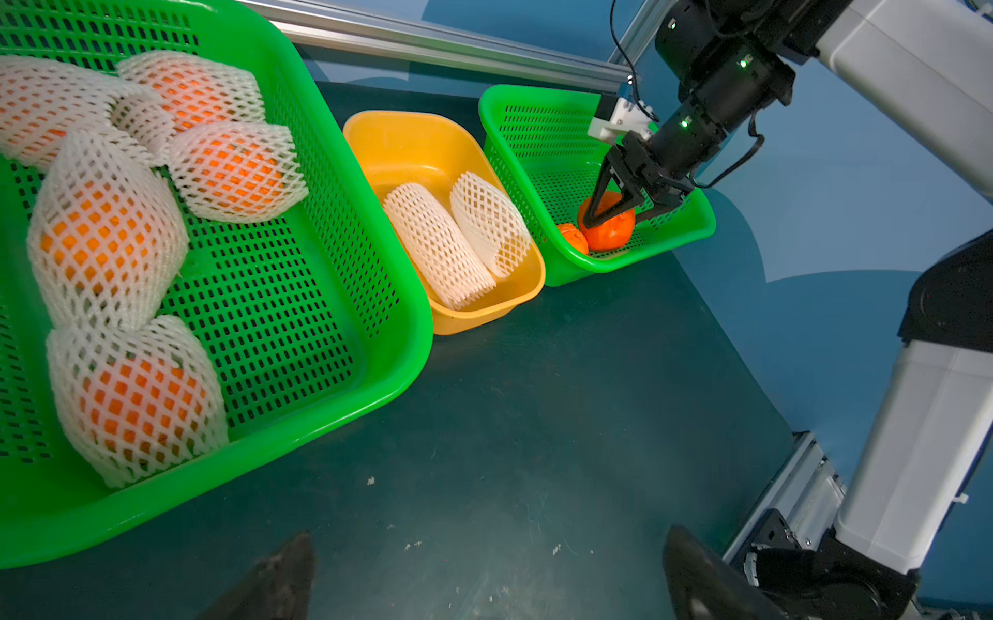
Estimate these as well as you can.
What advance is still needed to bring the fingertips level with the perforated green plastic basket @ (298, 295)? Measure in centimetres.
23.3 cm
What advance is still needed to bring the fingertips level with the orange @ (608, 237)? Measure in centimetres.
38.3 cm
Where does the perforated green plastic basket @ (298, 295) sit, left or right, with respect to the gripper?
left
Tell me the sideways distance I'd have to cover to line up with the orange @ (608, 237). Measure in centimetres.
15.0 cm right
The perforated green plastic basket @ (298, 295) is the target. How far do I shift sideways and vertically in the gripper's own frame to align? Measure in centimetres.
17.6 cm left and 2.9 cm down
